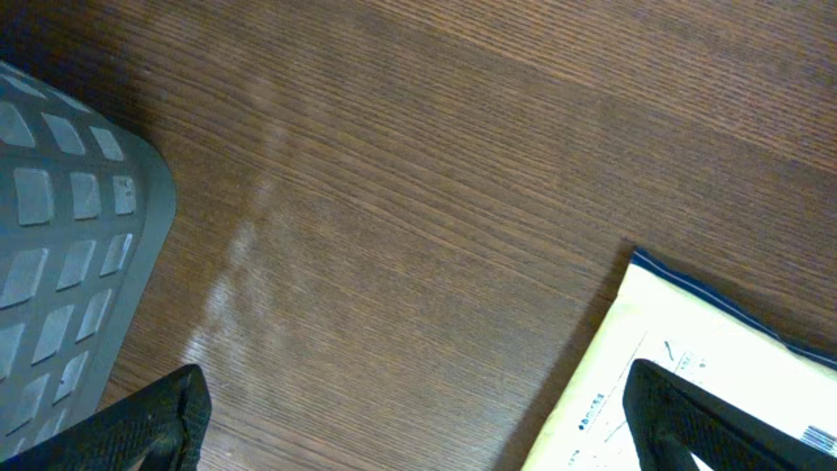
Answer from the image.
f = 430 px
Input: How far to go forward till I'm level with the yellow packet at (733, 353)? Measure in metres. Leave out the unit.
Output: 0.082
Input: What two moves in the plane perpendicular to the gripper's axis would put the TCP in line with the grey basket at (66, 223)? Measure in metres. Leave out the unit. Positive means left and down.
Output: (0.138, -0.004)
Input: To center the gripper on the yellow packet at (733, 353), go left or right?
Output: right
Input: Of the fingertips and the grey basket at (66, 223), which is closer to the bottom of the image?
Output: the fingertips
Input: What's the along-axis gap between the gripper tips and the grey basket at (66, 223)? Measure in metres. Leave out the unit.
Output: 0.080
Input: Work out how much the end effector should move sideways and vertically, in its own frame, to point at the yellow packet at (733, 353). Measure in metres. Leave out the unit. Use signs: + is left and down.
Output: (-0.148, 0.064)
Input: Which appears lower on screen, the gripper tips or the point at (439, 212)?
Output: the gripper tips
